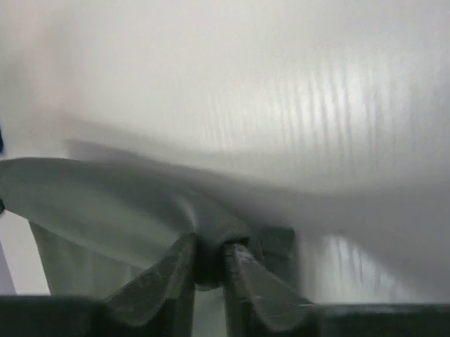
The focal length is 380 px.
How far forward of the tool tip is the cloth at column 99, row 200, along the tool axis in cm? -> Around 5 cm
do i go right to grab the cloth at column 99, row 200? (yes/no) -> No
